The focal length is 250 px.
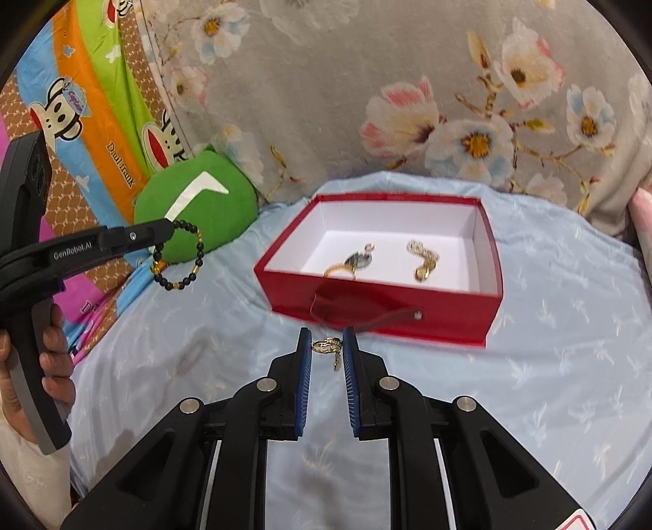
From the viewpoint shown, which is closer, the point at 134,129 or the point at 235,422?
the point at 235,422

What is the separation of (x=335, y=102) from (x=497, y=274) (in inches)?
17.76

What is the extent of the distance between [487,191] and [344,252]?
349mm

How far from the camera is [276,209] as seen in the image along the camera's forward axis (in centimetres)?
70.0

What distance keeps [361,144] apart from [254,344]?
0.47 meters

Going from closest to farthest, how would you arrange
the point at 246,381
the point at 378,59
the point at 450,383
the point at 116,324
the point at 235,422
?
the point at 235,422
the point at 450,383
the point at 246,381
the point at 378,59
the point at 116,324

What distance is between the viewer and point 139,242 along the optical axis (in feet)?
0.47

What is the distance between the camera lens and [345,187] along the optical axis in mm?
568

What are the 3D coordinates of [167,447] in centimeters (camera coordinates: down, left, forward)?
(5.0, 4.6, 4.9)

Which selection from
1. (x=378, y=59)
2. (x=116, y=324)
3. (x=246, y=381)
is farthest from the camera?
(x=116, y=324)

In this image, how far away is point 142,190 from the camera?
0.56m

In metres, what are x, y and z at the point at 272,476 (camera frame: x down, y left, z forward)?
(0.214, 0.058, 0.199)

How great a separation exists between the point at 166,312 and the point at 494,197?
74.8 centimetres

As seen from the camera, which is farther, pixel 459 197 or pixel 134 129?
pixel 134 129

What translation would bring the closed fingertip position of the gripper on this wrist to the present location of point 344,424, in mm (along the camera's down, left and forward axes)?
(127, -18, 111)

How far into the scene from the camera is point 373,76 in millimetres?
376

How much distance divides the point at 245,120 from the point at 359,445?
2.207 ft

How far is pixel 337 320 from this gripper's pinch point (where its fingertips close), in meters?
0.21

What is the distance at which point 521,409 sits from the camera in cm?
19.1

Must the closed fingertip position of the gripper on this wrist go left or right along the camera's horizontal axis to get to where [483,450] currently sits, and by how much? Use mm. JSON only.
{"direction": "right", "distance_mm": 41}

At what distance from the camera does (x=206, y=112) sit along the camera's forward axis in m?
0.51

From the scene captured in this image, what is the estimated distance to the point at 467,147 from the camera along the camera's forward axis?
0.43 m

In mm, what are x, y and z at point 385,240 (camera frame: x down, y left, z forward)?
(-66, -113, 485)

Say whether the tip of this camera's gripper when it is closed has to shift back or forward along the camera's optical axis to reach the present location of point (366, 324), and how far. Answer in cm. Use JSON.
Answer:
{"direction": "forward", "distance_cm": 15.6}

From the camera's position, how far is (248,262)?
0.53 meters

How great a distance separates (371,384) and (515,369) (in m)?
0.28
